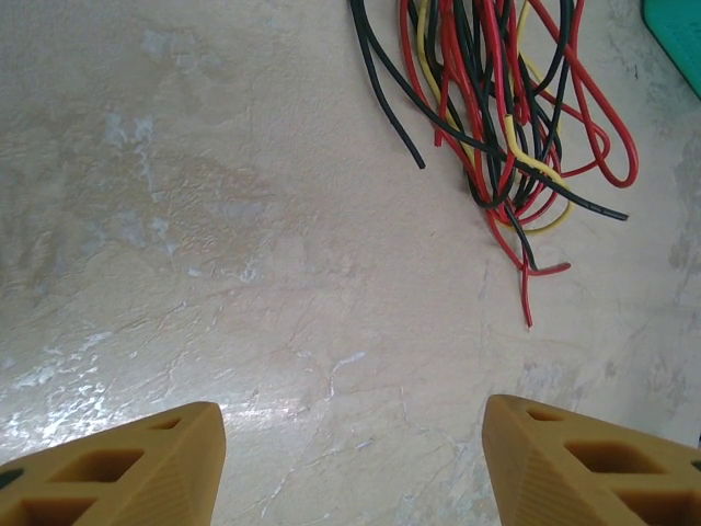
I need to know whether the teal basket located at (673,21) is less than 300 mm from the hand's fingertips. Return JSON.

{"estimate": false}

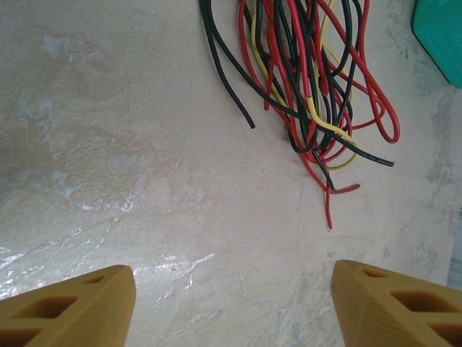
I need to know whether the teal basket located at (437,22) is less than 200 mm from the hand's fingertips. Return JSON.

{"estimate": false}

